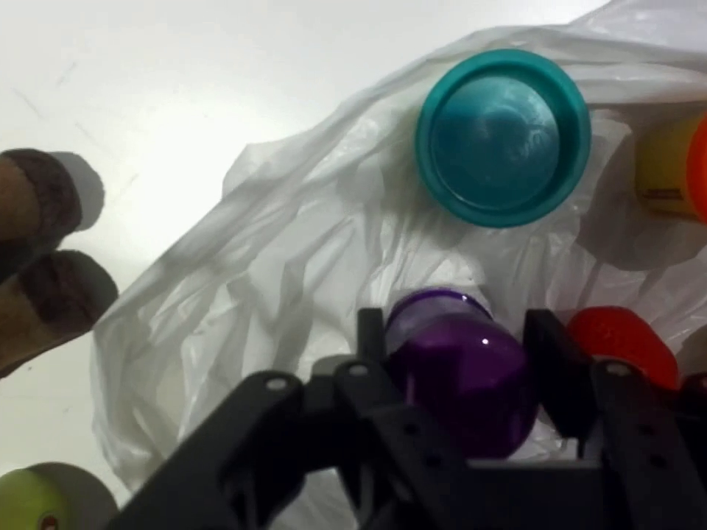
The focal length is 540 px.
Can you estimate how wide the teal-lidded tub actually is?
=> around 5.1 centimetres
